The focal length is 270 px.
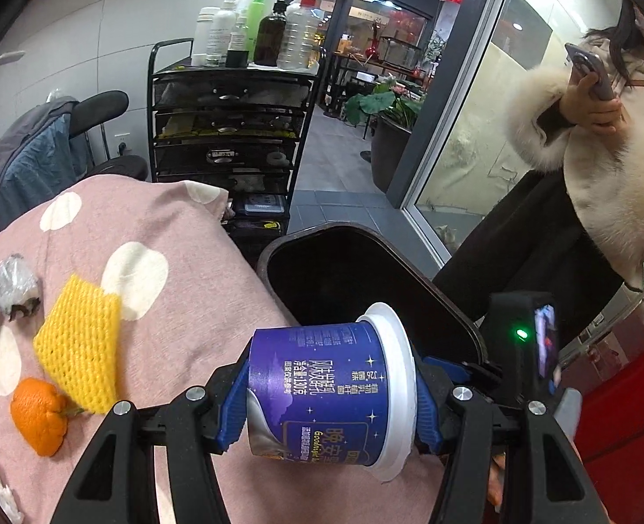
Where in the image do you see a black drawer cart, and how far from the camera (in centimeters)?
(229, 123), 48.1 centimeters

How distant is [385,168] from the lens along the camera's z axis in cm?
190.6

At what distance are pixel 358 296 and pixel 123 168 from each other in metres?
0.886

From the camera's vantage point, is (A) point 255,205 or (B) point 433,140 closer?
(A) point 255,205

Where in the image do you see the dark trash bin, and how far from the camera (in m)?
(286, 260), 0.355 m

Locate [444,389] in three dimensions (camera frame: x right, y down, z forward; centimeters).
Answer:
(4.1, 4.3, 7.8)

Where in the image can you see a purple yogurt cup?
[326,391]

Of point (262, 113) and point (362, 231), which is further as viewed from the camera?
point (262, 113)

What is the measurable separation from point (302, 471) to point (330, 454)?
0.067 metres

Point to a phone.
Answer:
(599, 68)

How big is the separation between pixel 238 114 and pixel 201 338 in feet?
1.552

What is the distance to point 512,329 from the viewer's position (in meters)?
0.128

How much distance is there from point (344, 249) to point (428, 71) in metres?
4.363

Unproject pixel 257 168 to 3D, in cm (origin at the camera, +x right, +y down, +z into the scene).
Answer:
(-15.0, -21.8, 58.8)

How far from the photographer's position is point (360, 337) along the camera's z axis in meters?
0.099

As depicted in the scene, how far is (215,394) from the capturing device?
7.8 centimetres

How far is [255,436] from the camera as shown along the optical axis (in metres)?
0.085

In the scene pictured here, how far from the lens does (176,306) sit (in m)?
0.180

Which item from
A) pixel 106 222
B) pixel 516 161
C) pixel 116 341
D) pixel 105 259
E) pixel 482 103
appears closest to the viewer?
pixel 116 341

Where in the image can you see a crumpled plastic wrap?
[14, 286]

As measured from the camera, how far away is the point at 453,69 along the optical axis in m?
1.026

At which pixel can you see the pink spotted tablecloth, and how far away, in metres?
(163, 251), 0.209 metres

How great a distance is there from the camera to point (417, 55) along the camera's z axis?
10.485 feet
